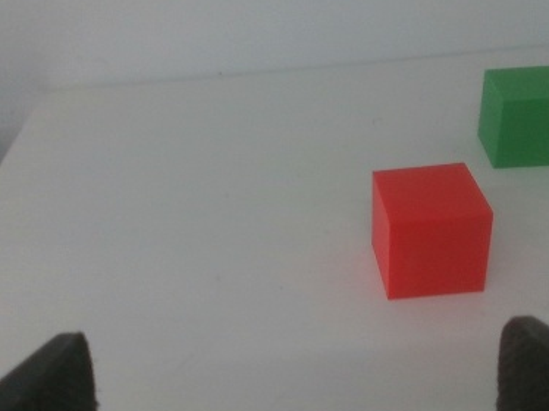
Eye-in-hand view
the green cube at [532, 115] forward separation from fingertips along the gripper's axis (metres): 0.32
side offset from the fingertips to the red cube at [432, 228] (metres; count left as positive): -0.07
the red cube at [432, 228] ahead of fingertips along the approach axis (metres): 0.19
